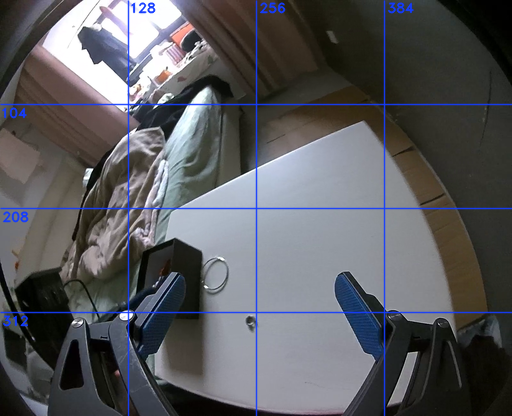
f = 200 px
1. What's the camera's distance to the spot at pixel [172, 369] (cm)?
22.8 centimetres
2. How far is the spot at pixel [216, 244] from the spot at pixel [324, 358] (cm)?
22.3 centimetres
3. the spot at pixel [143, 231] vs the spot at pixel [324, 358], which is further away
the spot at pixel [143, 231]
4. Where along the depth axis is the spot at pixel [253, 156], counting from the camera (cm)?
109.3 centimetres
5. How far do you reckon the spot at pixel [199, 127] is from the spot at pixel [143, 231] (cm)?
49.8 centimetres
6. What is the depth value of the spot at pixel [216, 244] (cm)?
30.2 centimetres
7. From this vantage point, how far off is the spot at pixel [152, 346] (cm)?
6.5 centimetres
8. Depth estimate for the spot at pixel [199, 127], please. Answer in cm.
71.9 centimetres
